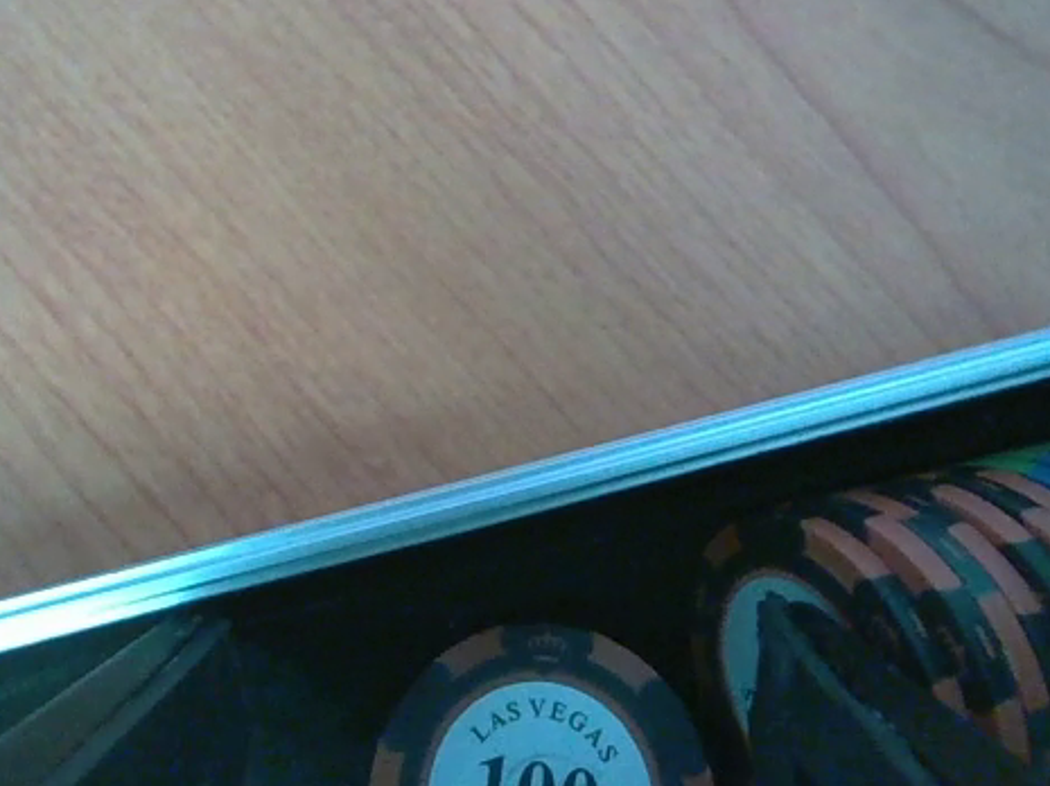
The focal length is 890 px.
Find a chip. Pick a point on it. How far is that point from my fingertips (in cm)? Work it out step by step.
Where the fingertips would meet: at (496, 651), depth ≈ 9.5 cm
Chip: at (538, 755), depth ≈ 9.3 cm
Forward = object depth − fingertip depth = 9.3 − 9.5 = -0.2 cm
Right of the fingertips ≈ 0.4 cm
Down from the fingertips ≈ 1.0 cm
Straight-line distance = √(forward² + right² + down²) = √((-0.2)² + 0.4² + 1.0²) = 1.1 cm
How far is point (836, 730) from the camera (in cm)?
7.7
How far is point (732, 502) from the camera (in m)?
0.106
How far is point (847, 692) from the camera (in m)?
0.078
